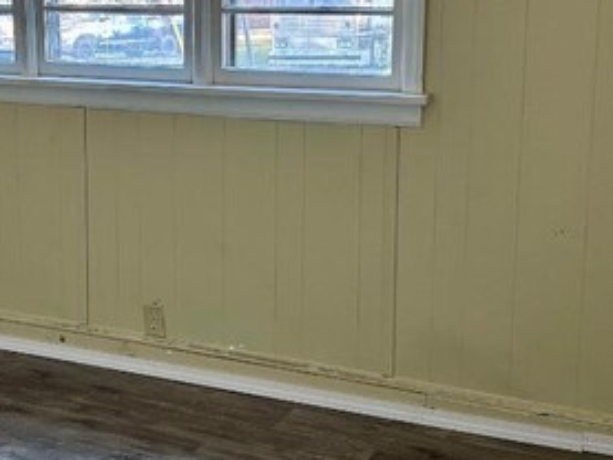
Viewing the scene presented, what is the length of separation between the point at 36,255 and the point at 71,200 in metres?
0.30

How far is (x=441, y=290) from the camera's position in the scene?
364 cm

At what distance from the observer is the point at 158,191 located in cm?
395

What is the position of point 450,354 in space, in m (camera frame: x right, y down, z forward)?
(0.47, 0.41, 3.67)

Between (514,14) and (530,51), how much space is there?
0.13 metres

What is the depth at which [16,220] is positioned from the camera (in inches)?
166

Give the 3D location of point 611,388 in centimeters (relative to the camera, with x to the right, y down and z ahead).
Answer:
(94, 49, 349)

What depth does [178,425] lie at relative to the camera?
3616mm

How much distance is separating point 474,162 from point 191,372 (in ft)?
4.33

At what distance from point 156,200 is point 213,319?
0.49 m

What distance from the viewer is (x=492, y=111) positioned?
347 cm

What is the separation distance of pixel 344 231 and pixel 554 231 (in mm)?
688

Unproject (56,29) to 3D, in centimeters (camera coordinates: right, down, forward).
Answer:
(-96, -78, 403)

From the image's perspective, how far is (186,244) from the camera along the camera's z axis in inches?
155

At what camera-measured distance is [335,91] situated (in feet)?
11.8

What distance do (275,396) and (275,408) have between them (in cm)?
9

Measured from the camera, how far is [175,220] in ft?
12.9

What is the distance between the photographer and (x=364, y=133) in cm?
362
